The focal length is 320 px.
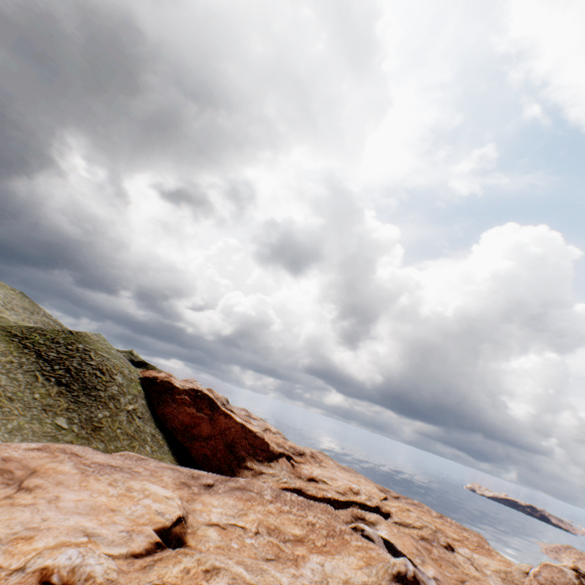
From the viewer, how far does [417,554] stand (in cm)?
3316

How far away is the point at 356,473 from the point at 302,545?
4597 centimetres

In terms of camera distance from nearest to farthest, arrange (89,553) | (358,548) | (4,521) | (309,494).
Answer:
(89,553) → (4,521) → (358,548) → (309,494)

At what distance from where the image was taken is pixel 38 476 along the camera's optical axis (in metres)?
22.0

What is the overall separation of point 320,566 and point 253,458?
82.1ft

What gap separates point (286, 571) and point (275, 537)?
14.3 feet

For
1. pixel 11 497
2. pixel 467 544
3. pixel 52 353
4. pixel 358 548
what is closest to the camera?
pixel 11 497

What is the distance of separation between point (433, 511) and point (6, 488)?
72.2 meters

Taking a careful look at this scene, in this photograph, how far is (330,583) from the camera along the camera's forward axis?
78.3 ft

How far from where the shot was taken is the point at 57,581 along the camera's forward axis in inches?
550

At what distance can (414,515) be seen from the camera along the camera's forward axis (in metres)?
46.6

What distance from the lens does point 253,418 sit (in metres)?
70.6

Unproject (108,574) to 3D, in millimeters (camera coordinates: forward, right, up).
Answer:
(14736, -8498, -13143)

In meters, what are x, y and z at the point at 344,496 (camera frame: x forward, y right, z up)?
(45.71, 7.56, -29.84)

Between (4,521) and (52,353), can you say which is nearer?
(4,521)

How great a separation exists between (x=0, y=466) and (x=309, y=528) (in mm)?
25316

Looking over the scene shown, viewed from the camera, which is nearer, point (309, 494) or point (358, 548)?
point (358, 548)

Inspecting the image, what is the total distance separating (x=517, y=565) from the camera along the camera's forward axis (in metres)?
49.6

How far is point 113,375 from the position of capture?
41.3 m

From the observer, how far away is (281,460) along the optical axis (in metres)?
52.3

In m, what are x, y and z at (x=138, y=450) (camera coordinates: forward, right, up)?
(35.03, -16.88, -17.52)

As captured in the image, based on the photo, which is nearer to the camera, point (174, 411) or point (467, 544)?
point (174, 411)

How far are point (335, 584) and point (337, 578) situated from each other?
73cm
